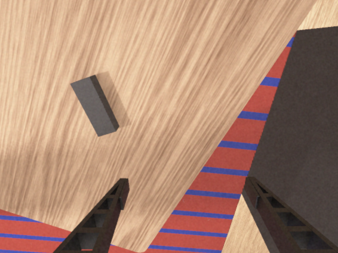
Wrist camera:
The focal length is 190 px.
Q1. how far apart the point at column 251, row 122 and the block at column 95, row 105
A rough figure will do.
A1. ~7 in.

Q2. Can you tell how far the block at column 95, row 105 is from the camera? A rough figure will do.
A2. ~8 in.

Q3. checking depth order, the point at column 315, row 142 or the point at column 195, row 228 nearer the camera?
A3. The point at column 195, row 228.

